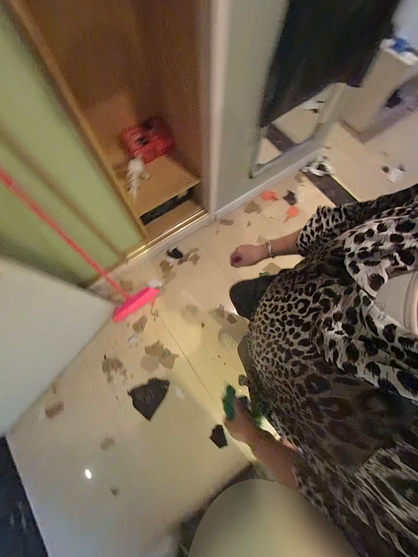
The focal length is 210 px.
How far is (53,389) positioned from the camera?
1.254m

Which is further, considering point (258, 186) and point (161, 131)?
point (258, 186)

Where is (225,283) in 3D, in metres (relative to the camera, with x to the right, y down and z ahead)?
(0.121, 0.034, 1.512)

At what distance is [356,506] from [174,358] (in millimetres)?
1213

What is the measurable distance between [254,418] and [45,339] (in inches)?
49.83

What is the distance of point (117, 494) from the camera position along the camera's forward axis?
3.769 feet

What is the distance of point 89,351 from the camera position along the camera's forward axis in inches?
51.39

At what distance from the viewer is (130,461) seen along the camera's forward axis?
119.8 centimetres

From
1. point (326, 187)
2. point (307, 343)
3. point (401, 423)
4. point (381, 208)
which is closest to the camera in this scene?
point (401, 423)

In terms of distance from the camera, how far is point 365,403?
0.168 meters

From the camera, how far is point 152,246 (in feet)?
4.718

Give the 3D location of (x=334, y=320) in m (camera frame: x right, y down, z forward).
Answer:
(0.123, 0.041, 0.203)

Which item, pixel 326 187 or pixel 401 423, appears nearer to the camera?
pixel 401 423

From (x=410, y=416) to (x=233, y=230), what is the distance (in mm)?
1505

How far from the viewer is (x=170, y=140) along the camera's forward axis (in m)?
1.165

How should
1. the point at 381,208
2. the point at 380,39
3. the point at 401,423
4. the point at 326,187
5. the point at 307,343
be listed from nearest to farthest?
1. the point at 401,423
2. the point at 307,343
3. the point at 381,208
4. the point at 380,39
5. the point at 326,187

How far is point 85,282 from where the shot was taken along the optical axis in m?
1.239

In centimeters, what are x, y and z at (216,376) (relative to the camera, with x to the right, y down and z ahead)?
(4.4, 60.0, 126.4)

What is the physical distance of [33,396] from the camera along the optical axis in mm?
1201

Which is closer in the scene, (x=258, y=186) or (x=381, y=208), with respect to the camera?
(x=381, y=208)

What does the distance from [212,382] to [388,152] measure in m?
2.359

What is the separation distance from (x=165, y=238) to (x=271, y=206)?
2.817ft

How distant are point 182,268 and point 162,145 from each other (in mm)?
766
